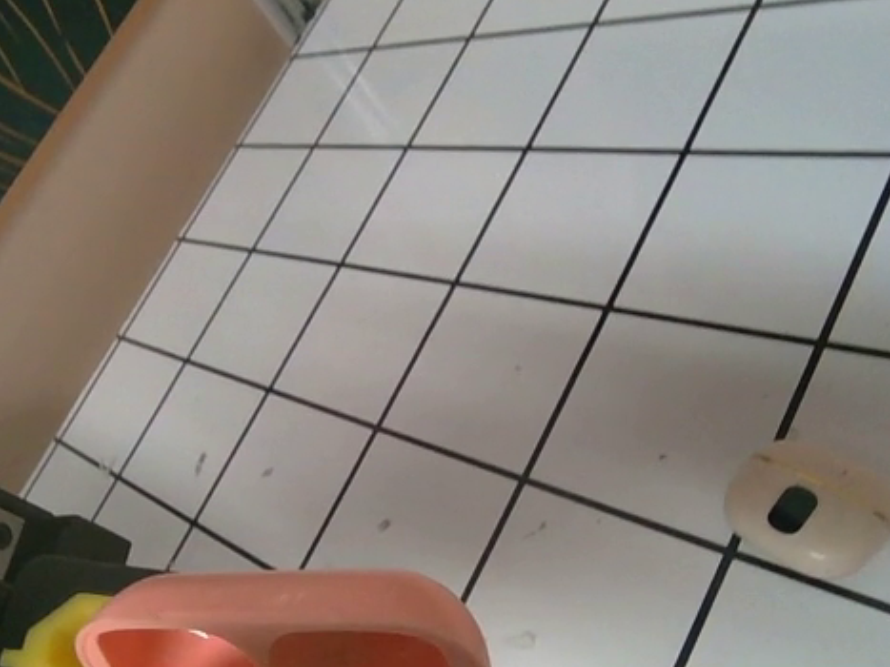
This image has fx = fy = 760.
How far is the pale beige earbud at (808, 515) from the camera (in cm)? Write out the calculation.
Actual size: about 4.5 cm
Endpoints: (784, 565), (839, 456)
Size in pixels = sqrt((839 - 784)^2 + (565 - 456)^2) = 122 px
Distance = focal length * actual size / size in pixels = 760 * 4.5 / 122 = 28.0 cm
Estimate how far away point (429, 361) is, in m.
0.436
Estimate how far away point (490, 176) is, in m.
0.475
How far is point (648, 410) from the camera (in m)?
0.350
